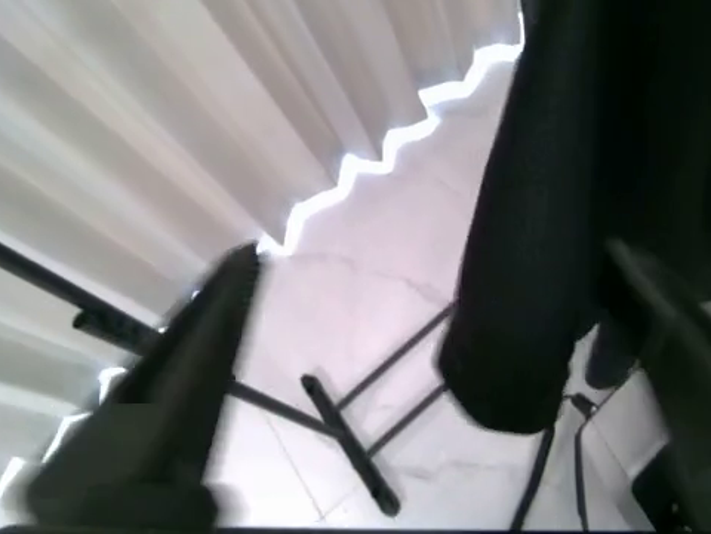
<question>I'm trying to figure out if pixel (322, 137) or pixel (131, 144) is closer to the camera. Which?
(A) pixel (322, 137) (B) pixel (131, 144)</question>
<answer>(B) pixel (131, 144)</answer>
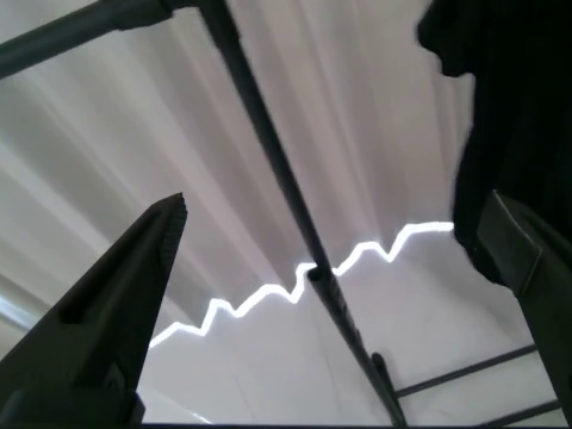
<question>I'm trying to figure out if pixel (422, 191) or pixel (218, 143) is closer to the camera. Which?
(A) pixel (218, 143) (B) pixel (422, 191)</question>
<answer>(A) pixel (218, 143)</answer>
